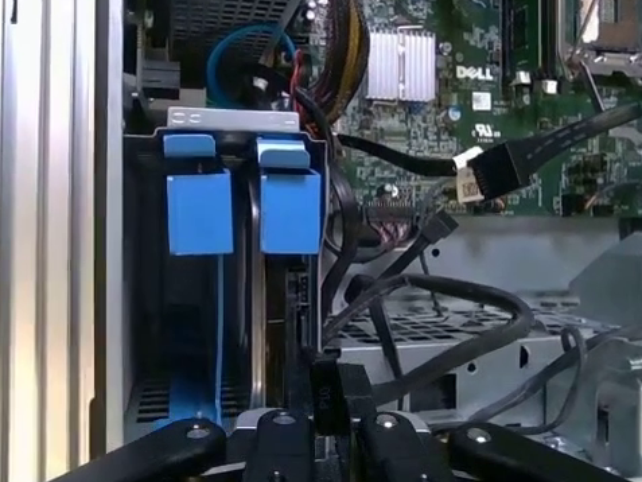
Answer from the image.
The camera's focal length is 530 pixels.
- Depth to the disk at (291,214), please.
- 17.8 cm
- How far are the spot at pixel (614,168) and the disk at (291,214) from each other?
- 29.0 cm
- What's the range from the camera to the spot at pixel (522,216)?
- 35.8 cm
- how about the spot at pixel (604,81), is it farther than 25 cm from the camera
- yes
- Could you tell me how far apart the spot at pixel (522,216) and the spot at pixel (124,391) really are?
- 28.1 cm
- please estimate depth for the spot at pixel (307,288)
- 18.5 cm
